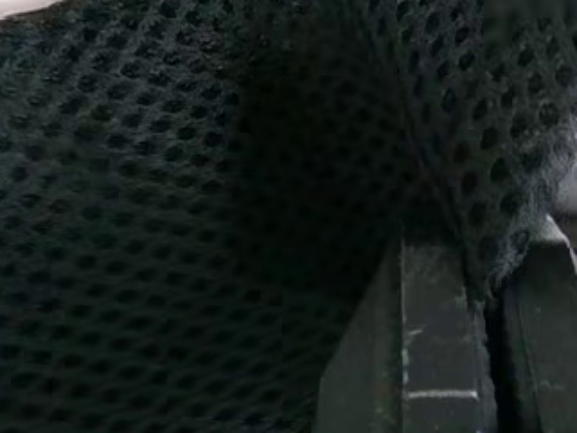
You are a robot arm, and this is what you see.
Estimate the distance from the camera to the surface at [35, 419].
From the lens, the surface at [35, 419] is about 4 in away.

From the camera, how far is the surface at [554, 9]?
The camera sees the surface at [554, 9] at a depth of 3 in.

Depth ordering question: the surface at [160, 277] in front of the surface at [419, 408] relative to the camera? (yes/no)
no

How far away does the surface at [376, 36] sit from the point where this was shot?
Seen from the camera, the surface at [376, 36] lies at a depth of 4 in.

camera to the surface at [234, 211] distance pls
Looking through the camera, the surface at [234, 211] is about 4 in away.

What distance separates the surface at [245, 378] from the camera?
From where the picture was taken, the surface at [245, 378] is about 4 in away.

